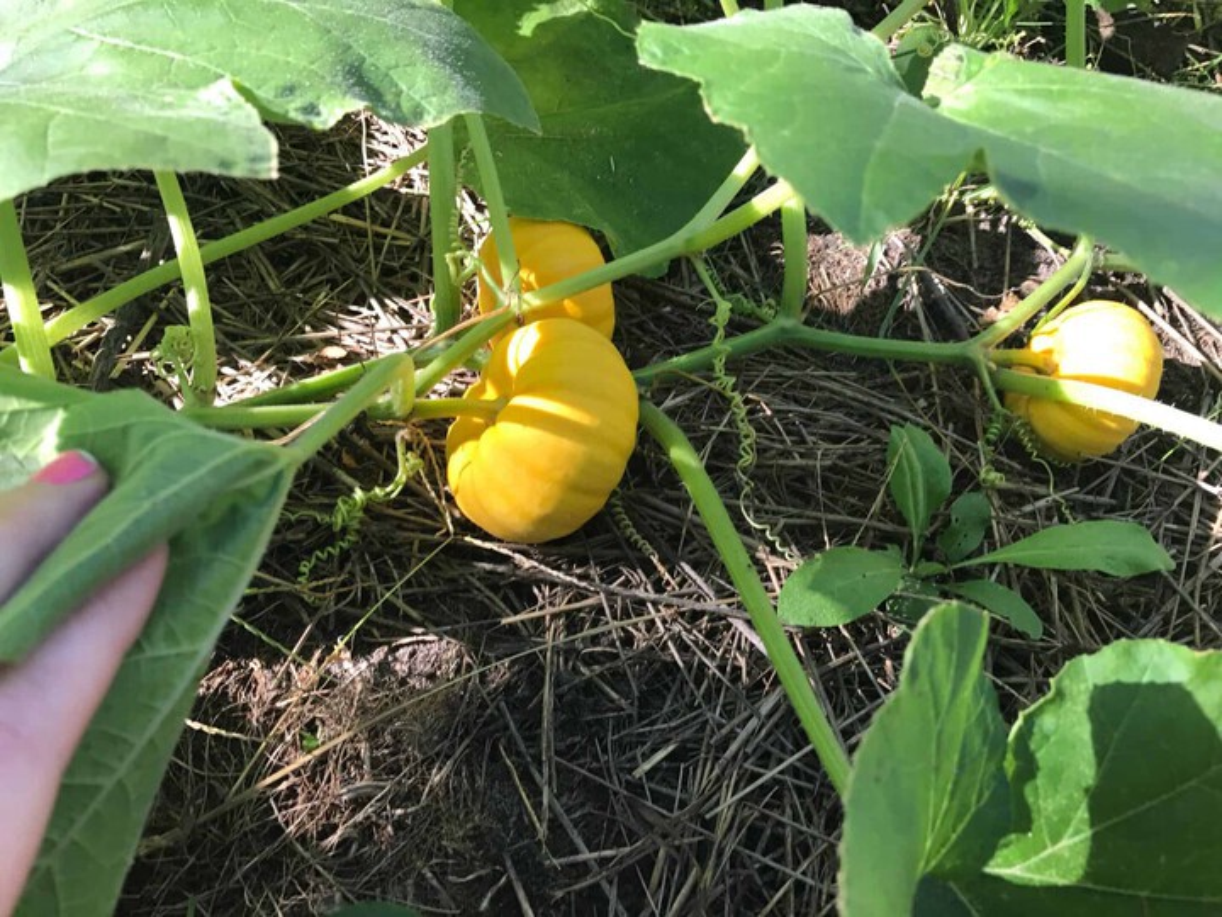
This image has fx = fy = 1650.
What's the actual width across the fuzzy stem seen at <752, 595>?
0.9 centimetres
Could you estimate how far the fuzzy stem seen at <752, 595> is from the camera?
64.5 centimetres
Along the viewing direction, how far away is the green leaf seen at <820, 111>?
52.2 centimetres
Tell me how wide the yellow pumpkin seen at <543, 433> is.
9.3 centimetres
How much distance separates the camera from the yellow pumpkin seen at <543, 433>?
66.0 centimetres
